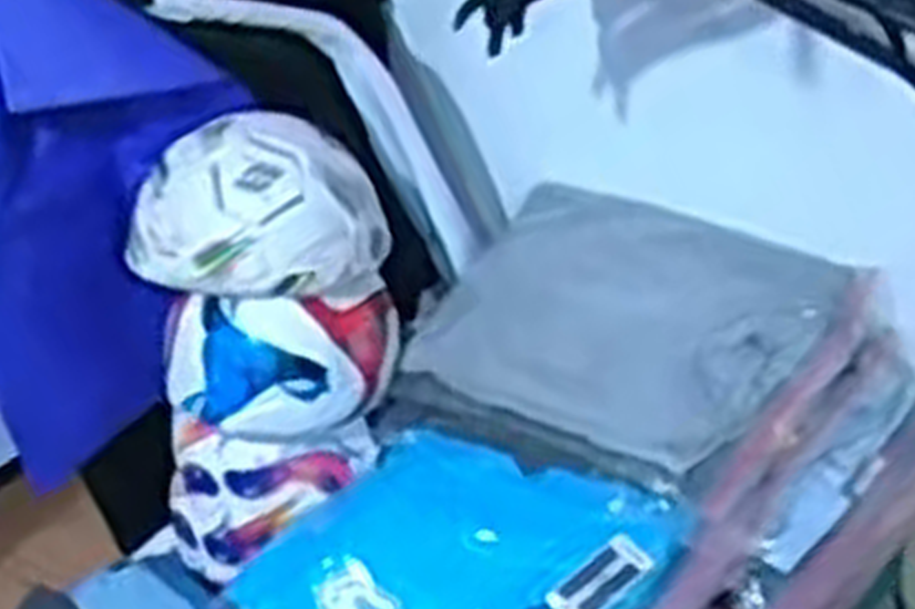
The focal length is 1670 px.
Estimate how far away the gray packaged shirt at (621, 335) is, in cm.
146.3
